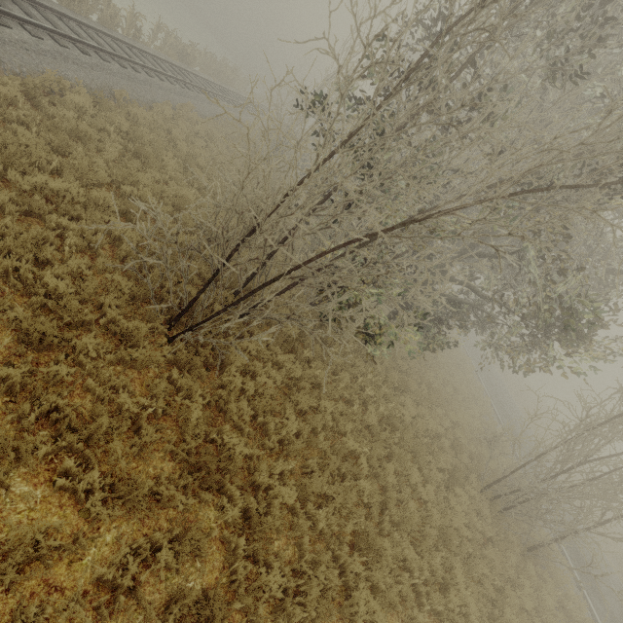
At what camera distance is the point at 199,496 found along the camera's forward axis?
506 centimetres

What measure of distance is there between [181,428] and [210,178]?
10538 millimetres

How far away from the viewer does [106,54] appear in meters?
12.5

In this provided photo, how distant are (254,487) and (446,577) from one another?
585cm

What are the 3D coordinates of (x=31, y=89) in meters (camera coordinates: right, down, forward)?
(-7.33, -5.83, 8.16)

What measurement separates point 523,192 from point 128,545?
24.0 ft

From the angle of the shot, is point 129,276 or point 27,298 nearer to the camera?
point 27,298

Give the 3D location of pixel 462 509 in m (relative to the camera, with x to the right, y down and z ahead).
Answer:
(4.94, 6.46, 10.16)

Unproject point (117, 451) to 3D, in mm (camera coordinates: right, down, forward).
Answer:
(-2693, 1937, 4320)

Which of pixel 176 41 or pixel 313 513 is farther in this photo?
pixel 176 41

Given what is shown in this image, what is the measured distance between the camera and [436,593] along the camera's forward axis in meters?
7.08

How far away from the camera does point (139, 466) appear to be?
190 inches

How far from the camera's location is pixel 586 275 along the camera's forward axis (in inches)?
282

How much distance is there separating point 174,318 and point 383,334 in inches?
202

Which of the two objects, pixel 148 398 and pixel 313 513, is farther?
pixel 313 513

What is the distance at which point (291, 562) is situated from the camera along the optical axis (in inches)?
218

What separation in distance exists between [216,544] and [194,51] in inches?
1191

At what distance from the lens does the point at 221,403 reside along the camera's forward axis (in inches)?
250

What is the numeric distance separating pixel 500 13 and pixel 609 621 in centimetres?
2096

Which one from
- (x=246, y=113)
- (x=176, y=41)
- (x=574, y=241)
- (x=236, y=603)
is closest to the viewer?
(x=236, y=603)

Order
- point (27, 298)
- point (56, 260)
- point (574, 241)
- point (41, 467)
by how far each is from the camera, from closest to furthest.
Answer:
point (41, 467)
point (27, 298)
point (56, 260)
point (574, 241)

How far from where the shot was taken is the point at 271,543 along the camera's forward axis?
540 cm

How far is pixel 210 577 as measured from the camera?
4547mm
